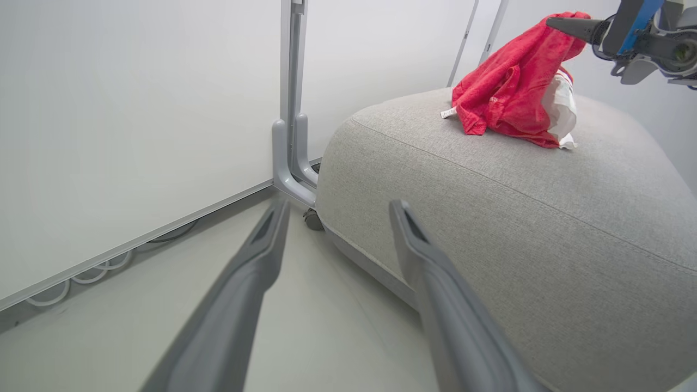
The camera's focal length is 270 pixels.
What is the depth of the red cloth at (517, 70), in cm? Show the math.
Real span ≈ 14.8 cm
Edges: (501, 133), (528, 29)
Span in the image = √((528 - 501)² + (133 - 29)²) = 107 px
Distance from the camera = focal length × real span / span in the image = 270 × 14.8 / 107 = 37.3 cm
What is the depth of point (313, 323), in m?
0.49
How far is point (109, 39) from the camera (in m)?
0.35
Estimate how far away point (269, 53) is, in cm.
55.3
